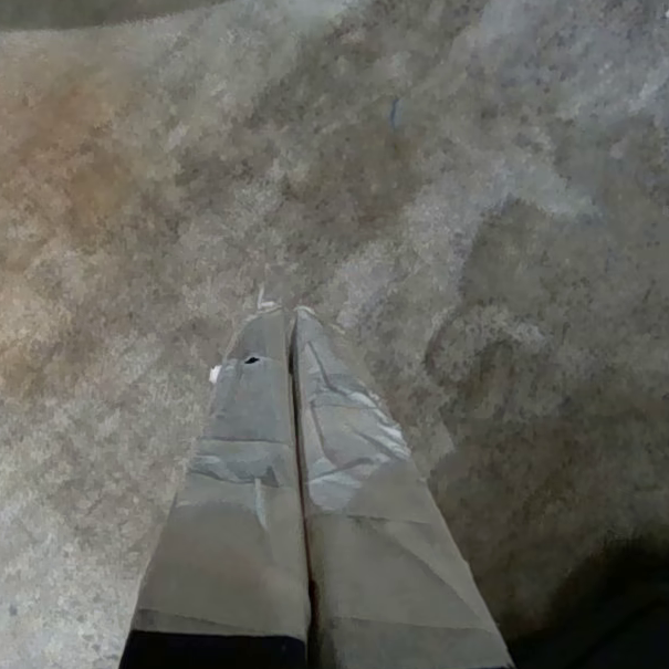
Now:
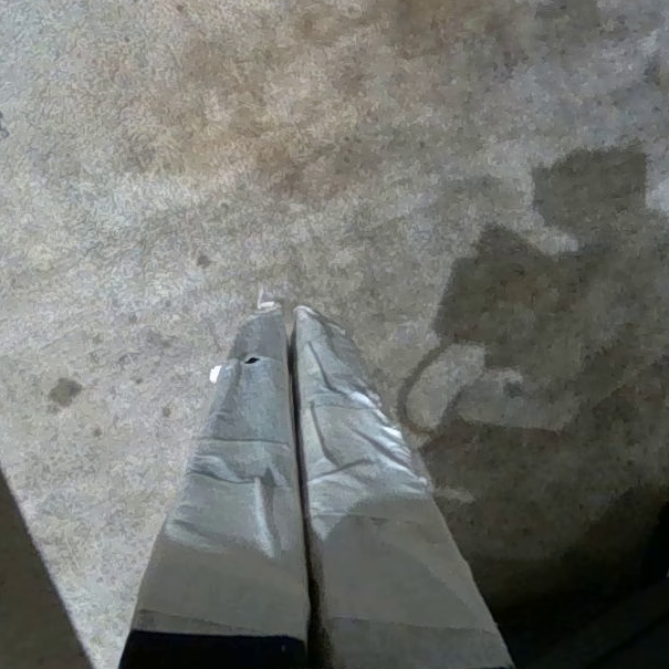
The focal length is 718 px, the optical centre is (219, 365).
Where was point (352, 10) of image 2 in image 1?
[32, 236]
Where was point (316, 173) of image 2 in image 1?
[55, 369]
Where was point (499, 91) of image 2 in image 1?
[174, 251]
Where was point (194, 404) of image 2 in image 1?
[33, 595]
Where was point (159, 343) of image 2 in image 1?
out of view
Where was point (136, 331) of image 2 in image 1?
out of view
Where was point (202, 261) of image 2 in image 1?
out of view
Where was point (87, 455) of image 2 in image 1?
out of view
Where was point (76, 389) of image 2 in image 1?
out of view
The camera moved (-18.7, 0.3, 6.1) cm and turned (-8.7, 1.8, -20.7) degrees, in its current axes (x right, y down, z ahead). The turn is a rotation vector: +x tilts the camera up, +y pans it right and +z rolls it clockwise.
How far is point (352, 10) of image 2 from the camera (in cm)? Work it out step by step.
In image 1: (32, 236)
Lens distortion: small
With the camera's turn undone = (32, 236) rotated by (8.7, -1.8, 20.7) degrees = (80, 54)
Disparity in x = 80 - 352 = -272 px
Pixels from centre = 80 - 219 = -139 px
Depth = (focal length * move right - pixels from centre * move ahead) / disparity = (718 * (-18.7) - (-139) * 6.1) / (-272) = (-13426.6 - (-847.9)) / (-272) = -12578.7 / (-272) = 46.2 cm
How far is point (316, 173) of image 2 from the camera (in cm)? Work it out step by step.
In image 1: (55, 369)
Lens distortion: small
With the camera's turn undone = (55, 369) rotated by (8.7, -1.8, 20.7) degrees = (58, 197)
Disparity in x = 58 - 316 = -258 px
Pixels from centre = 58 - 219 = -161 px
Depth = (focal length * move right - pixels from centre * move ahead) / disparity = (718 * (-18.7) - (-161) * 6.1) / (-258) = (-13426.6 - (-982.1)) / (-258) = -12444.5 / (-258) = 48.2 cm
